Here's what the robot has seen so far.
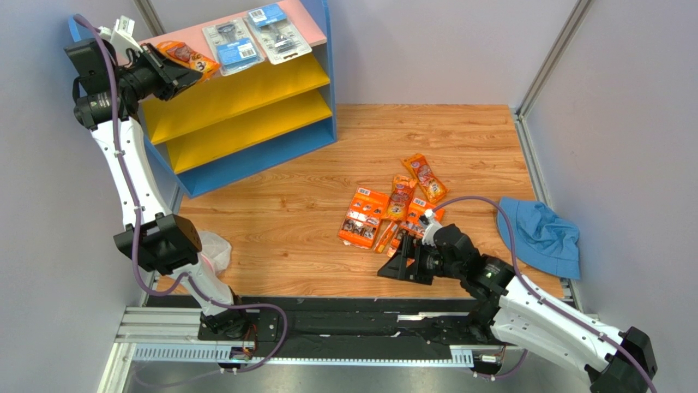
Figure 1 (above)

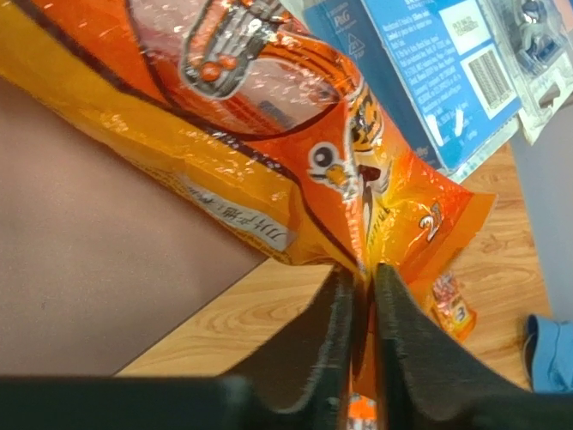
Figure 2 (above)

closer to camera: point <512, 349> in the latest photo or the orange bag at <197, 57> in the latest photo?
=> The orange bag at <197, 57> in the latest photo.
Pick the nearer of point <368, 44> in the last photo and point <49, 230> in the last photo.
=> Point <49, 230> in the last photo.
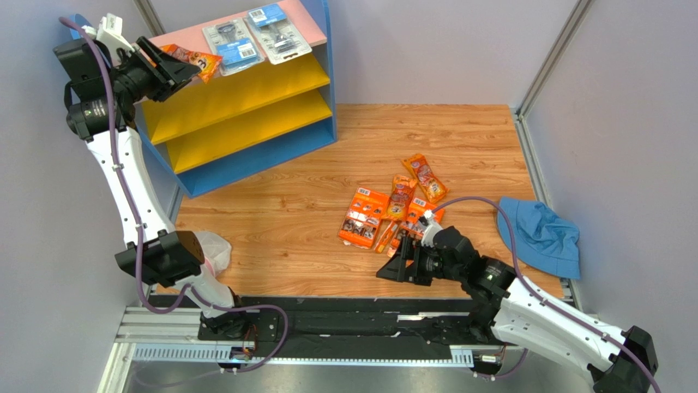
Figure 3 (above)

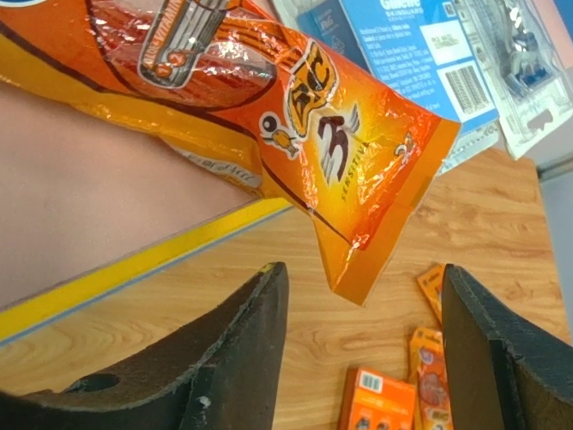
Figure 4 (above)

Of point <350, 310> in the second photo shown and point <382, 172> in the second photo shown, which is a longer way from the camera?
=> Point <382, 172> in the second photo shown.
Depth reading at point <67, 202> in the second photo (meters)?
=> About 0.127 m.
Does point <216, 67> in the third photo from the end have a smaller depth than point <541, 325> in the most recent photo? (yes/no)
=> Yes.
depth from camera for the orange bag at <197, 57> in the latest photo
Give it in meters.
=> About 0.162 m.
